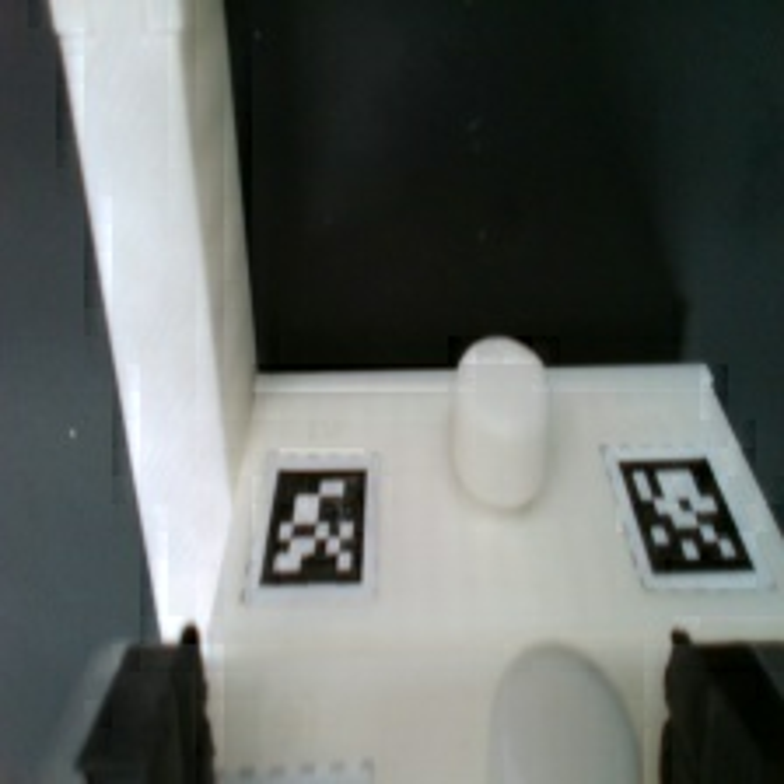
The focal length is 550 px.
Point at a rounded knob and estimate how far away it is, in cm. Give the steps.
Location: (502, 421)
Opposite edges: (453, 425), (547, 425)
Size in pixels = 547 - 453 = 94 px
Physical size ~ 2.0 cm
Distance from the camera = focal length * physical size / size in pixels = 550 * 2.0 / 94 = 11.7 cm
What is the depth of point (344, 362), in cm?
14.0
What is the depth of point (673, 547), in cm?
11.4
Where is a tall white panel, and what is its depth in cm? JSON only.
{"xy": [159, 246], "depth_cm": 9.9}
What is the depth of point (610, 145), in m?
0.125
